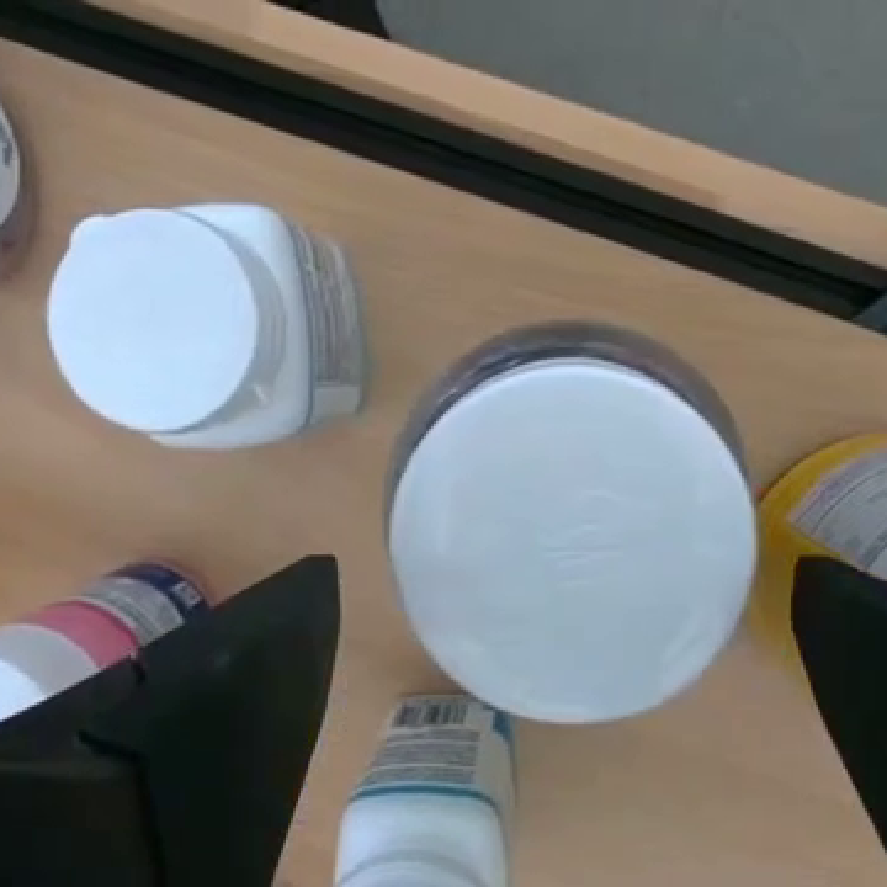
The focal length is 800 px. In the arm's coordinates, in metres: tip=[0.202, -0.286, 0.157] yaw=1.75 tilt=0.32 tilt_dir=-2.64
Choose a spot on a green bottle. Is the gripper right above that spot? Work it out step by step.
Green bottle: pixel (575, 535)
Where the gripper would land: (574, 584)
Offset right in the image: about 0.000 m
Offset up in the image: about 0.008 m
Image right, in the arm's axes = (cos(yaw), sin(yaw)) = (cos(1.75), sin(1.75)) = (-0.178, 0.984)
Image up, in the arm's axes = (-sin(yaw), cos(yaw)) = (-0.984, -0.178)
Move = offset right * image right + offset up * image up = 0.000 * (-0.178, 0.984) + 0.008 * (-0.984, -0.178) = (-0.008, -0.001) m
Goal = tip + move = (0.202, -0.286) + (-0.008, -0.001) = (0.194, -0.287) m
Length of the move = sqrt((-0.008)^2 + (-0.001)^2) = 0.008 m
Lined up (within 0.02 m)? 0.008 < 0.02, so yes
